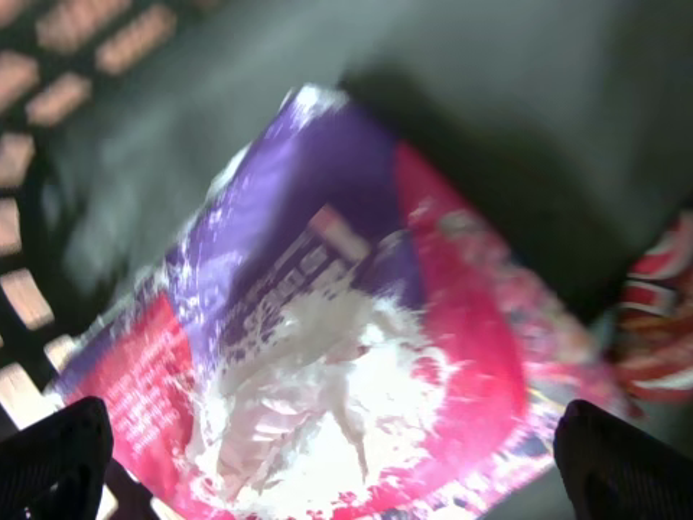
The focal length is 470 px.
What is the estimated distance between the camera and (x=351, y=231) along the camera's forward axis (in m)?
0.122

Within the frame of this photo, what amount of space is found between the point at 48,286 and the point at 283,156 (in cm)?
12.2

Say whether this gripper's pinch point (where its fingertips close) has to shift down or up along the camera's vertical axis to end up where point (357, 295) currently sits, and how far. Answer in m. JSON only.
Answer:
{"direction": "up", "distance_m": 0.025}

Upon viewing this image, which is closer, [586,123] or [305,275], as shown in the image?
[305,275]

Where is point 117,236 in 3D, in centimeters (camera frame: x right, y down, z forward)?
(-9.3, -1.0, 18.7)

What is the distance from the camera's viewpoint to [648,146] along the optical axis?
160 mm

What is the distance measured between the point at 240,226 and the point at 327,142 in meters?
0.032

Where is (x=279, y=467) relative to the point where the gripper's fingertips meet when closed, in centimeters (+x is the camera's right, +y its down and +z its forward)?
(-1.4, 2.2, 3.1)

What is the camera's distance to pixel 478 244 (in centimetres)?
12.4

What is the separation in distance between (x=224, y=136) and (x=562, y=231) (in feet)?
0.419

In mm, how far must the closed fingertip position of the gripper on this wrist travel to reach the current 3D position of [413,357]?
34

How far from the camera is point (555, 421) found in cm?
12.6

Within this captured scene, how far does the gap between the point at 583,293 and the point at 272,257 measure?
117mm

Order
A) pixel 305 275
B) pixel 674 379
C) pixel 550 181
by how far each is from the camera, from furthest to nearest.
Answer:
pixel 550 181 → pixel 674 379 → pixel 305 275

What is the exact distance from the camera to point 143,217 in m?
0.184

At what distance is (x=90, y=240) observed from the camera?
187 millimetres

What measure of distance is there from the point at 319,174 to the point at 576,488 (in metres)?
0.090

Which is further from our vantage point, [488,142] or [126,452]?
[488,142]

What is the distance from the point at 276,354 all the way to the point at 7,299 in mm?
112

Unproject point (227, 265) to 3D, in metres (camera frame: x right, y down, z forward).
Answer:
(-0.032, 0.001, 0.126)

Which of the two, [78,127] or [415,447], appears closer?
[415,447]

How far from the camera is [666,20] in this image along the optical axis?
15.2cm

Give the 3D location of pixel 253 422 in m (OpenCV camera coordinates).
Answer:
(-0.025, 0.043, 0.124)

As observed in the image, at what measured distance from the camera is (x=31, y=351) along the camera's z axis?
164 millimetres

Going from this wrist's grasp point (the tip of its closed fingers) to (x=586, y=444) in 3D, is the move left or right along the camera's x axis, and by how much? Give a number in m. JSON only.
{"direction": "right", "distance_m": 0.048}

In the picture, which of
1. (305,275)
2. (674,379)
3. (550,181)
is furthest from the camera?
(550,181)

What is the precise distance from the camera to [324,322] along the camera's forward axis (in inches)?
4.79
